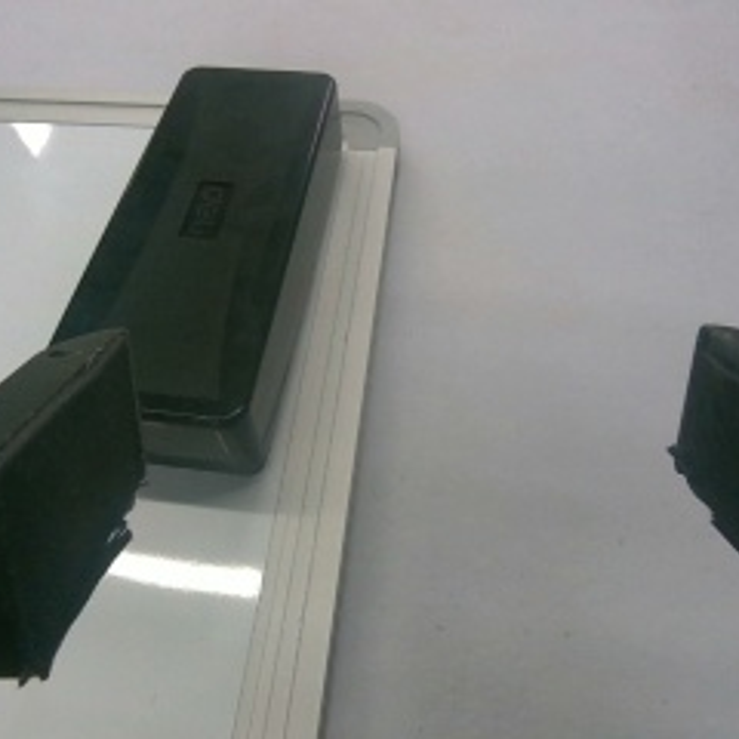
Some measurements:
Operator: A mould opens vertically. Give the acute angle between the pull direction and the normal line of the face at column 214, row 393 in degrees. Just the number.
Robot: 22
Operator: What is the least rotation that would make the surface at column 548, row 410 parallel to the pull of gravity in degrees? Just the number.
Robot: 90
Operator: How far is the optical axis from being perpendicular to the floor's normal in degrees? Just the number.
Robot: 56
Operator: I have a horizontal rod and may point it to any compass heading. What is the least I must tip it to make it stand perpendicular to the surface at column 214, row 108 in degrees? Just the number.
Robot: 88
